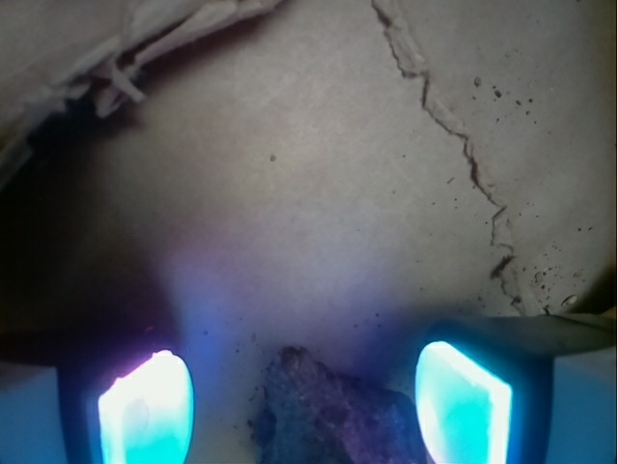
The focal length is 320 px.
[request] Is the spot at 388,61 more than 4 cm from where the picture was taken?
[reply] Yes.
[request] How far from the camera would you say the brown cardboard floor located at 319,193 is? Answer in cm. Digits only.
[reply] 6.8
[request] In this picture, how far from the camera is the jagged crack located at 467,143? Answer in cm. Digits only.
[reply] 7.2
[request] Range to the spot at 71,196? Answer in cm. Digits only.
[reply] 5.9
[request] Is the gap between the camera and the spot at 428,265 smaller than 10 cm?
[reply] Yes.
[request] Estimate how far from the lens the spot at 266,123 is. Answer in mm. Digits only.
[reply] 62
